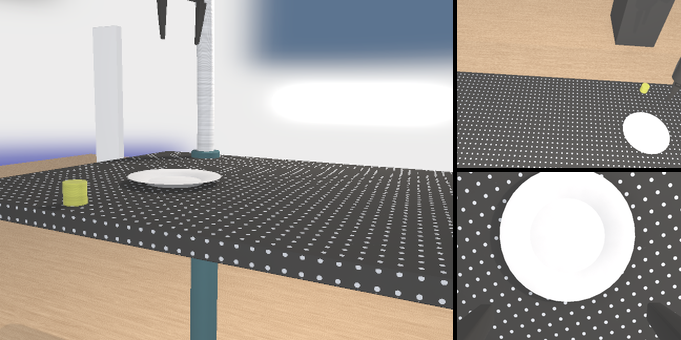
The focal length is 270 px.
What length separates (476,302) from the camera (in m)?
0.42

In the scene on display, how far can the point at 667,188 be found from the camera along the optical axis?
1.270 ft

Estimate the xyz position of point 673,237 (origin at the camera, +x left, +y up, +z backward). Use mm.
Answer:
(-151, 27, -399)

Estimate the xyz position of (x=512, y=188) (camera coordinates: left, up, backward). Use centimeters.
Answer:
(8.1, 9.6, -39.1)

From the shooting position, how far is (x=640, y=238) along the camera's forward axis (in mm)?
400

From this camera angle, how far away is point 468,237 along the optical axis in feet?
1.33

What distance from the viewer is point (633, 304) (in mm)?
418

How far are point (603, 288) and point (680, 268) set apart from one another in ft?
0.39

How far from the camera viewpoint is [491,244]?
0.41 m

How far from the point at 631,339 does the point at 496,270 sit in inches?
9.28

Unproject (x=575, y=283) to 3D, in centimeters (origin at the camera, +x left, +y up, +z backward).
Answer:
(-1.0, -4.1, -40.3)

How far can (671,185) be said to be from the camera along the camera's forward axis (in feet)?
1.27

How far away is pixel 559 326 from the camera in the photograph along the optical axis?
0.43 meters

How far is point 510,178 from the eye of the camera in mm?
389
